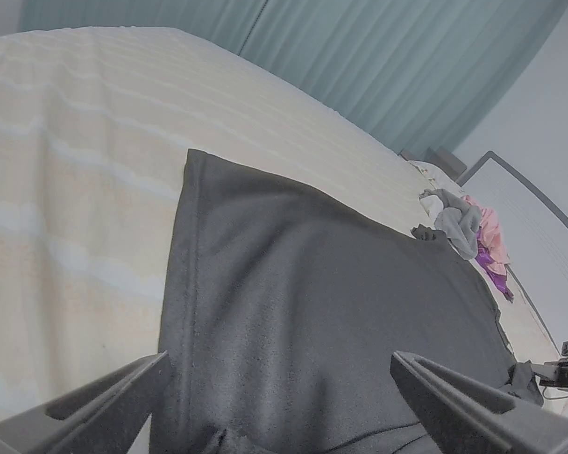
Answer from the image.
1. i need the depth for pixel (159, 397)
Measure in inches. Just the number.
3.0
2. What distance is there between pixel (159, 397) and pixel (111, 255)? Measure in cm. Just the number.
7.8
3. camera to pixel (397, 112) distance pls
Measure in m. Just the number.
1.511
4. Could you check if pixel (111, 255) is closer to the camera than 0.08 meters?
no
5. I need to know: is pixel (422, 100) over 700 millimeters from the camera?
yes
